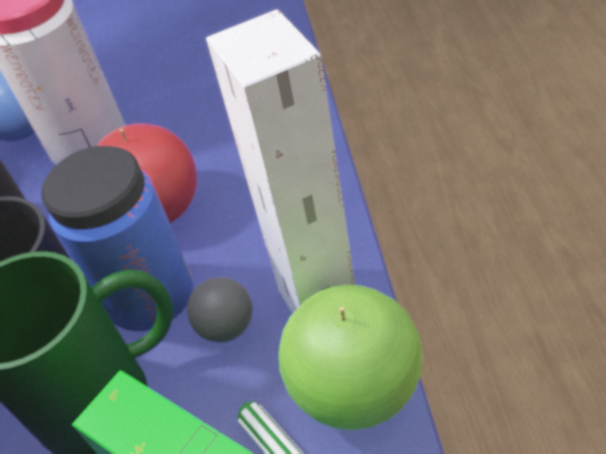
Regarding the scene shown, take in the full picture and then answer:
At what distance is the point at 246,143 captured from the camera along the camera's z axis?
36.3 cm

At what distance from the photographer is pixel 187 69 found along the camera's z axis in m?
0.687

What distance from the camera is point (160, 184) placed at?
1.647 ft

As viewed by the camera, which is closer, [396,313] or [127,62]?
[396,313]

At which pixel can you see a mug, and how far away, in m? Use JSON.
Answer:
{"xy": [76, 354], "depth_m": 0.373}

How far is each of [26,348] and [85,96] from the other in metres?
0.216

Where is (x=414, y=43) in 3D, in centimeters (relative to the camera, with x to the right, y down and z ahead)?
(32.1, -52.9, 204.9)

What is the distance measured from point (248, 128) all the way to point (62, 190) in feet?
0.448

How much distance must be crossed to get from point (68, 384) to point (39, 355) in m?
0.032

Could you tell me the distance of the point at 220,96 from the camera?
2.135 ft

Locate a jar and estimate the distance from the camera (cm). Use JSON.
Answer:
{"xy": [116, 230], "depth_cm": 41.1}

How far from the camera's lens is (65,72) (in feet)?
1.770

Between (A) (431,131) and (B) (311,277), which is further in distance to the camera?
(A) (431,131)

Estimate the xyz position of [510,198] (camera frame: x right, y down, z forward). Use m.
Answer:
(0.472, -0.066, 1.611)

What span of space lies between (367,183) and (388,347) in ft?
4.425

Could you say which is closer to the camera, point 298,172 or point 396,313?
point 298,172

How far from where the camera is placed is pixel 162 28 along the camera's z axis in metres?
0.742

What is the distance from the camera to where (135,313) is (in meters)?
0.465

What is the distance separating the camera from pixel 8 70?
0.533 meters
